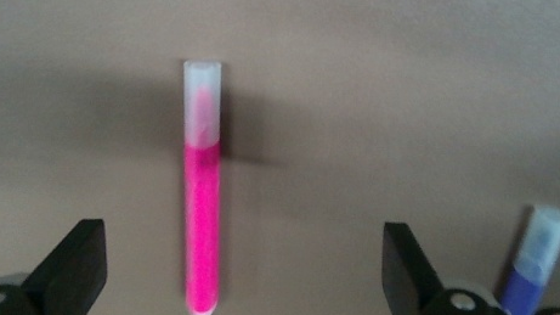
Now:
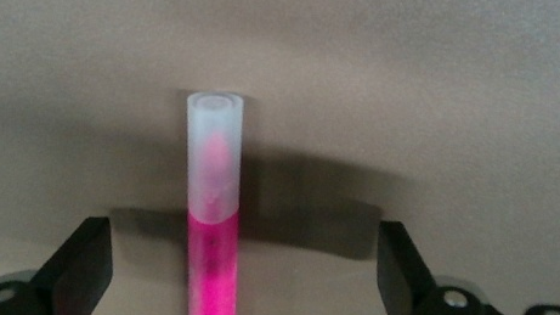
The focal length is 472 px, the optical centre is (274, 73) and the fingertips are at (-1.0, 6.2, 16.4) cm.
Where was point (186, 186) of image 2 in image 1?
[183, 125]
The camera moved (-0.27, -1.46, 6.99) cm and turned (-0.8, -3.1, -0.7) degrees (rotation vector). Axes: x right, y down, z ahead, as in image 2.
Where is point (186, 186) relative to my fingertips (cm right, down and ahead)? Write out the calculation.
Match in image 1: (183, 125)
Lens distortion: small
Corrected for the turn = (183, 125) rotated by (0.8, 3.1, 0.7) degrees = (209, 117)
Parallax in y = 117 - 186 = -69 px
Pixels from centre = 117 - 73 = 44 px
Depth = (focal length * move down - pixels from centre * move ahead) / parallax = (472 * (-1.46) - 44 * 6.99) / (-69) = (-689.12 - 307.56) / (-69) = -996.68 / (-69) = 14.4 cm
Right of the camera = (x - centre x) * depth / focal length = (186 - 274) * 14.4 / 472 = -2.7 cm
Down from the camera = (y - centre y) * depth / focal length = (186 - 73) * 14.4 / 472 = 3.4 cm
Offset = (right, down, depth) - fingertips = (-2.7, 3.4, 14.4) - (-1.0, 6.2, 16.4) = (-1.7, -2.8, -2.0) cm
Between the fingers? no
